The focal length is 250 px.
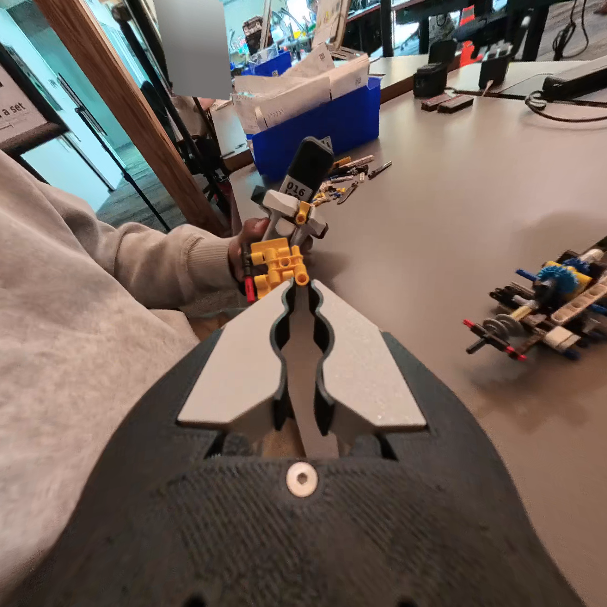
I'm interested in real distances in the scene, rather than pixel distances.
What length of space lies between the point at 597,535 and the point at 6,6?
7.111 m

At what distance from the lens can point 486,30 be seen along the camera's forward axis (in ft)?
6.718

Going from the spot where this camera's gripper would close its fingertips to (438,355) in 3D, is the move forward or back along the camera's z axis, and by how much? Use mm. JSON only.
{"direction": "forward", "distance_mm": 67}

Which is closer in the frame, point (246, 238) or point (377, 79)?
point (246, 238)

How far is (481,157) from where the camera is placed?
1.306 ft

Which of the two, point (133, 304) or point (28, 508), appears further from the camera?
point (133, 304)

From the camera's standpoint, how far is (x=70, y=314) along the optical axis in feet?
0.734

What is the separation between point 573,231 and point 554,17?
16.175 ft

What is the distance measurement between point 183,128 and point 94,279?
2.377 ft

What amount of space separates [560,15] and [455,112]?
15.003 ft

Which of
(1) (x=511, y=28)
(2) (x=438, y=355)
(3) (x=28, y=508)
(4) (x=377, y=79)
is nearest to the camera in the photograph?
(3) (x=28, y=508)

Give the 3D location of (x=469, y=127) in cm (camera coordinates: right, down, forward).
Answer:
(31.1, -32.8, 47.6)

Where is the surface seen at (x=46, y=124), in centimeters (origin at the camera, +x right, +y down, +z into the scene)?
(-52.3, -36.4, 51.9)

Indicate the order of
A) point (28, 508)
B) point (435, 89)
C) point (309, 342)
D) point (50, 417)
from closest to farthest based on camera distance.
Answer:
point (28, 508) → point (50, 417) → point (309, 342) → point (435, 89)

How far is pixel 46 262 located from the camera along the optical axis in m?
0.224

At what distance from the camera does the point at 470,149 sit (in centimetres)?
42.6

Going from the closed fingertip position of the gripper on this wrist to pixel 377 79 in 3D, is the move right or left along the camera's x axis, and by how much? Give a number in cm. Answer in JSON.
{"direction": "right", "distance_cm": 14.8}

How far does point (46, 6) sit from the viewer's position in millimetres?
1155

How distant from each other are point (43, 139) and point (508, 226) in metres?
0.830

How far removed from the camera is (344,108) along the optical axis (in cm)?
51.5

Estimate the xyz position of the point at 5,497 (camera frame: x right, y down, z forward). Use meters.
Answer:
(-0.162, 0.105, 0.139)

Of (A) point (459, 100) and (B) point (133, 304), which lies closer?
(B) point (133, 304)

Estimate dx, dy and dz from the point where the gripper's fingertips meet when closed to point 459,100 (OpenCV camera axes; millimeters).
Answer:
(334, -421, 394)

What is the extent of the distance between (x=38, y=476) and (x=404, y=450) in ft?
0.703

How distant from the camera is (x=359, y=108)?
1.714 feet

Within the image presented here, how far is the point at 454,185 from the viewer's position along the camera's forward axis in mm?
372

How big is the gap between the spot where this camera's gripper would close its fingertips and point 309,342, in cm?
12.9
